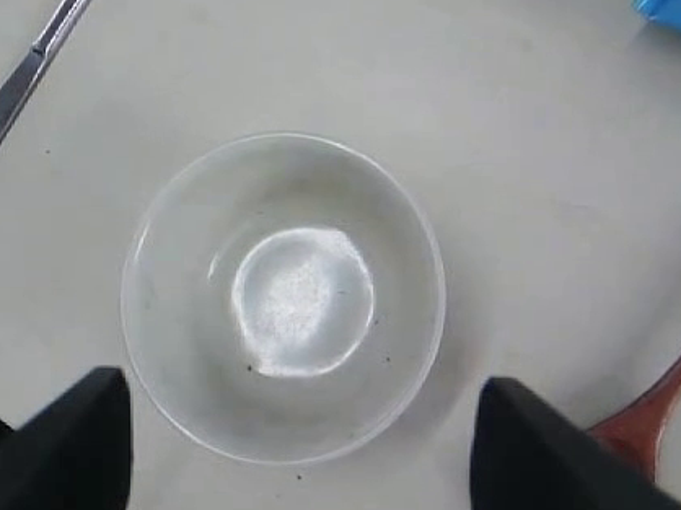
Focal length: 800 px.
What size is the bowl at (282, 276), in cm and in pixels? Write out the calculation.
True size ≈ 12.5 cm
Edge pixels: (283, 134), (283, 463)
Apparent size = 463 − 134 = 329 px
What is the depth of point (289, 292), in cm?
35.1
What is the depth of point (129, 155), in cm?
38.8
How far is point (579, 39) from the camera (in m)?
0.347
